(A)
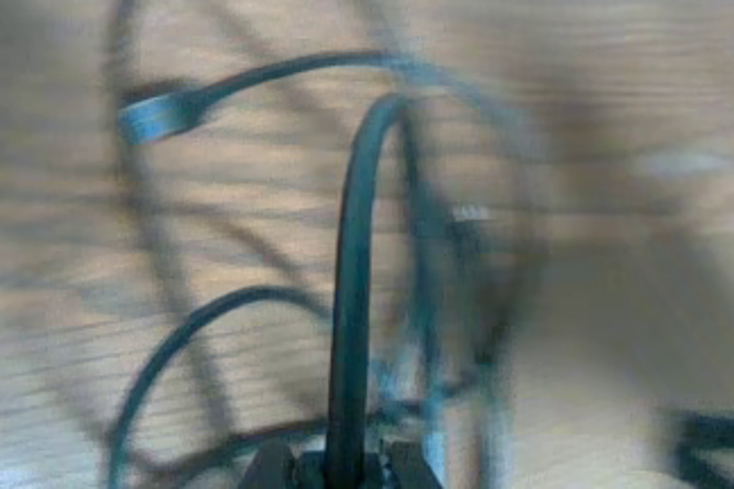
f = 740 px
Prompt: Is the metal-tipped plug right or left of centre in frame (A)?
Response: Left.

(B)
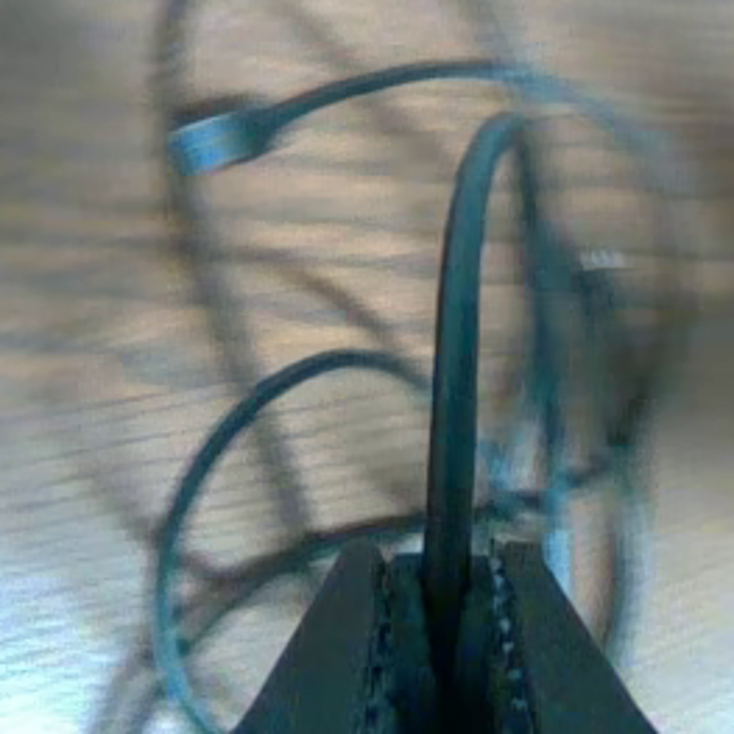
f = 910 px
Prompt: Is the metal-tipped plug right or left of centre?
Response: Left.

